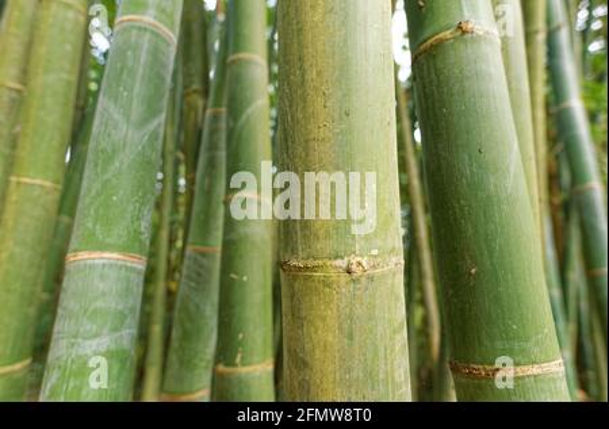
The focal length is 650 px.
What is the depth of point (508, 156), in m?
0.646
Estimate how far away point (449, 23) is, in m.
0.659
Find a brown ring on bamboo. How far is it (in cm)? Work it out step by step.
Location: (341, 265)
Opposite edges: (282, 268), (402, 264)
Span in the image = √((402 − 282)² + (268 − 264)²) = 120 px
Actual span ≈ 10.0 cm
Depth = focal length × actual span ÷ span in the image = 650 × 10.0 ÷ 120 = 54.2 cm
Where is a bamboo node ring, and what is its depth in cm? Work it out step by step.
Location: (513, 370)
Opposite edges: (451, 371), (563, 368)
Span in the image = √((563 − 451)² + (371 − 368)²) = 112 px
Actual span ≈ 10.8 cm
Depth = focal length × actual span ÷ span in the image = 650 × 10.8 ÷ 112 = 62.7 cm
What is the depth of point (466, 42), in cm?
65.4
